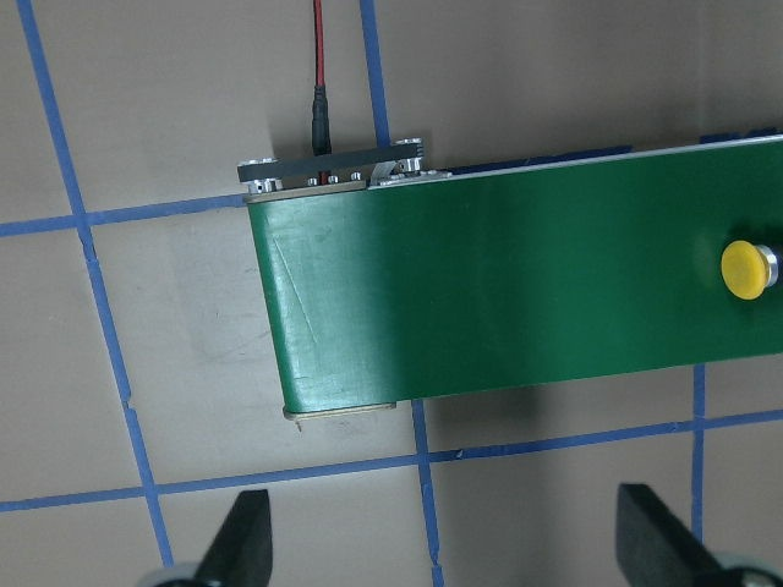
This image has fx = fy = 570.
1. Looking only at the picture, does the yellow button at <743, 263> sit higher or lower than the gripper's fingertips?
higher
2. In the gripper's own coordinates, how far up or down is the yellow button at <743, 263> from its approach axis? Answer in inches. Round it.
2 inches up
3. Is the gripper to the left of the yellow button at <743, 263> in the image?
yes
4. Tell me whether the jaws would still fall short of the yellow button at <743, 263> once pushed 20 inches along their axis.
no
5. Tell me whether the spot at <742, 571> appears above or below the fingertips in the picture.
below
